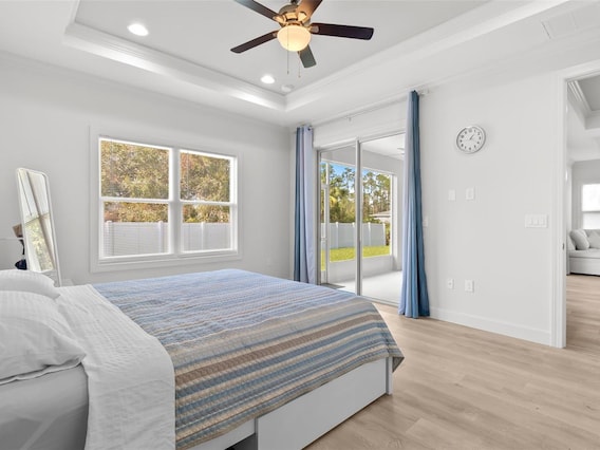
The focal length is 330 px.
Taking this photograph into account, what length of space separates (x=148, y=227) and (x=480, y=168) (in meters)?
3.82

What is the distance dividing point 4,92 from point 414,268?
4.42 m

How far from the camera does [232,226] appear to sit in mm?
4804

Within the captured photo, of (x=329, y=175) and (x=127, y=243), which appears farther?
(x=329, y=175)

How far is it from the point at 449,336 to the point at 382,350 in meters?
1.49

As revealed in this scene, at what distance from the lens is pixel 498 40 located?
2.75 m

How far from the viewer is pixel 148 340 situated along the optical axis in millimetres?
1290

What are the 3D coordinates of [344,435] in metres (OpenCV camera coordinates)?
(0.23, 1.09, 1.69)

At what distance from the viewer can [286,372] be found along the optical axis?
149 centimetres

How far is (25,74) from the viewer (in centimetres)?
326

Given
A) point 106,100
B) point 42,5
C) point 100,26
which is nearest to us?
point 42,5

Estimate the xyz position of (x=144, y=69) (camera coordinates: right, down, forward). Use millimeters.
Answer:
(-1569, -1575, 3393)

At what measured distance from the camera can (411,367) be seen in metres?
2.47

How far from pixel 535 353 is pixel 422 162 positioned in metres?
2.20

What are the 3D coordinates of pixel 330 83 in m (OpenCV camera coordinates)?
(0.36, -1.69, 3.93)

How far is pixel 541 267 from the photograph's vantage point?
2925 millimetres

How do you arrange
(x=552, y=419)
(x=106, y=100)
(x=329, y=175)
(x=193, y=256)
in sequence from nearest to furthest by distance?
(x=552, y=419), (x=106, y=100), (x=193, y=256), (x=329, y=175)

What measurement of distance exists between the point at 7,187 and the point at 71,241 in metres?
0.71

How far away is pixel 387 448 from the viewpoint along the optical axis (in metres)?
1.60

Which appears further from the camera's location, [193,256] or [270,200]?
[270,200]

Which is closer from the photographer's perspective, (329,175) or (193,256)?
(193,256)

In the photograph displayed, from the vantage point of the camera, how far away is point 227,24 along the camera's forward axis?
295cm

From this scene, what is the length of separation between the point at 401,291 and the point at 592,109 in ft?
14.7
